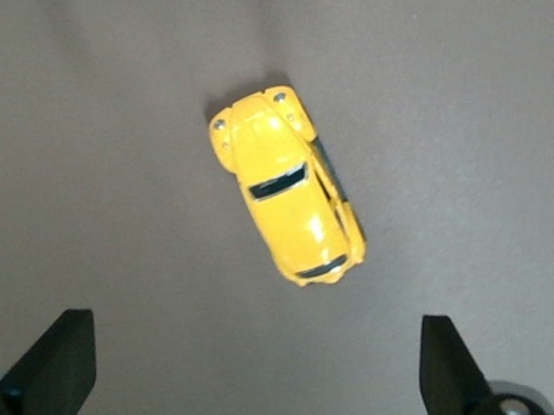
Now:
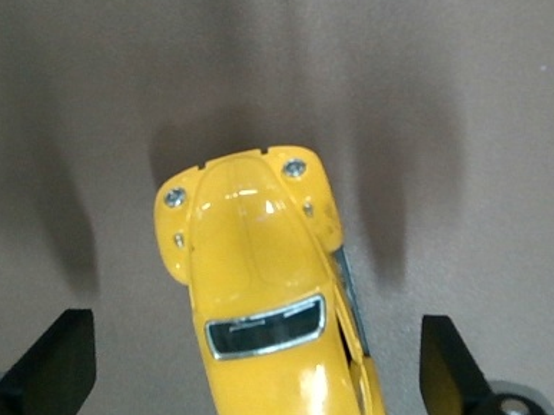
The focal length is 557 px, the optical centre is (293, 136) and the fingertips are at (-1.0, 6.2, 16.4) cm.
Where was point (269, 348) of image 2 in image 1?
[281, 191]
